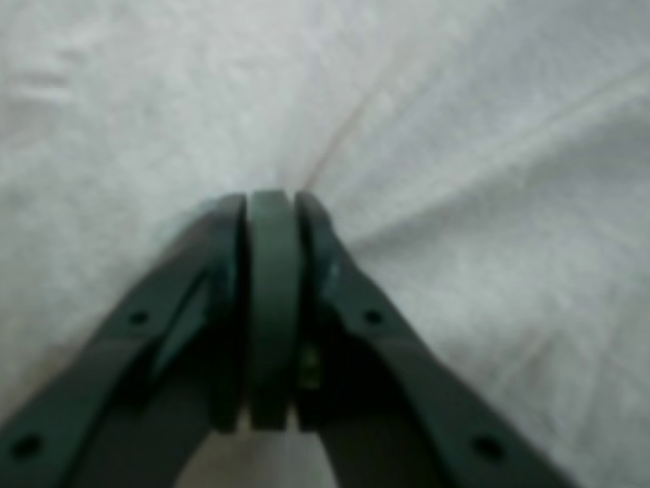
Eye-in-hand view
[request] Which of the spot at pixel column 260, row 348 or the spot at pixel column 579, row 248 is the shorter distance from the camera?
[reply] the spot at pixel column 260, row 348
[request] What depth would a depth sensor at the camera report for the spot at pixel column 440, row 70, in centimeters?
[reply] 13.4 cm
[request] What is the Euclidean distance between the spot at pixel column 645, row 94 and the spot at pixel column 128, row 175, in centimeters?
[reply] 12.0 cm
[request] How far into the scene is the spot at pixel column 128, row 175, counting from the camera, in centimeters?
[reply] 12.6 cm
